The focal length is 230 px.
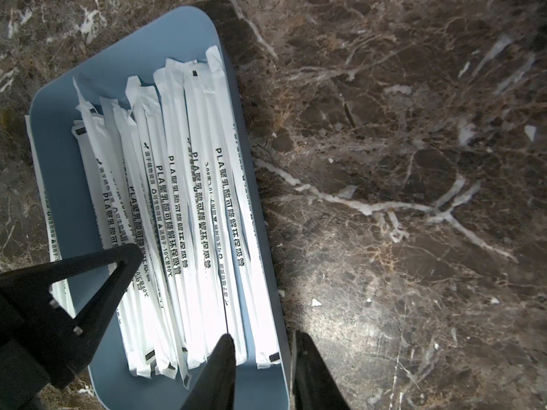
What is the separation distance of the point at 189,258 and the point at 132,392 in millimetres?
137

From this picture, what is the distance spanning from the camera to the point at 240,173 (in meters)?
0.180

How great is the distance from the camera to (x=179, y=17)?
14.9 cm

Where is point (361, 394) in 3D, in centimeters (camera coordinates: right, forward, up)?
(6.7, 17.8, -13.7)

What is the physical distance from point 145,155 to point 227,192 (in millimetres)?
83

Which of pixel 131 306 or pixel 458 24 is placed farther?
pixel 131 306

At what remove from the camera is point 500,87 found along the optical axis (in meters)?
0.143

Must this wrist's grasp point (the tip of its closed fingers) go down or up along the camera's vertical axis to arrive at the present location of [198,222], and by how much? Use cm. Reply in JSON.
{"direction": "up", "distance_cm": 3.9}

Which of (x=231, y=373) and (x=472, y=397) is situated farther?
(x=472, y=397)

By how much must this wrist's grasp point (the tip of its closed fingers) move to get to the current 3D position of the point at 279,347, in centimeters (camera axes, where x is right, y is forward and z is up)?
(0.8, 6.1, -3.7)

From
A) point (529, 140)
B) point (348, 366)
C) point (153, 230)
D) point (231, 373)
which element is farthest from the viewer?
point (153, 230)

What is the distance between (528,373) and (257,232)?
189 millimetres

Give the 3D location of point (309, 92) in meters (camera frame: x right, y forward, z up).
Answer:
(0.025, 0.170, 0.076)

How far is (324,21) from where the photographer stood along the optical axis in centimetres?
16.4

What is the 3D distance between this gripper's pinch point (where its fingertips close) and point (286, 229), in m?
0.096

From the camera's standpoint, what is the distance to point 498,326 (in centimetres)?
15.2

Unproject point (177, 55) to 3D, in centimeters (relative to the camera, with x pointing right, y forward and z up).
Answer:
(-7.5, 17.7, 10.8)

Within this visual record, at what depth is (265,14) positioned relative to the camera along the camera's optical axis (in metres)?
0.173

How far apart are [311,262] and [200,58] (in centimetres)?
17.4

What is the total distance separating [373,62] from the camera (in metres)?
0.158

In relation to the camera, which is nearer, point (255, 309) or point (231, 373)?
point (231, 373)

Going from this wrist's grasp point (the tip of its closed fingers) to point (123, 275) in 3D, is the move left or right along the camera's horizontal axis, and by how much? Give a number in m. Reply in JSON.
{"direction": "left", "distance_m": 0.104}

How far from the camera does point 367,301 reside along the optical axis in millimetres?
172

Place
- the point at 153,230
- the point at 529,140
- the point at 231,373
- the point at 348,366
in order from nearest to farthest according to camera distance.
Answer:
the point at 231,373 → the point at 529,140 → the point at 348,366 → the point at 153,230

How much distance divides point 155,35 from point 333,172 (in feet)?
0.503

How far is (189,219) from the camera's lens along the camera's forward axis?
19.8 centimetres

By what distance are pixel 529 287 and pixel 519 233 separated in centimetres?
3.2
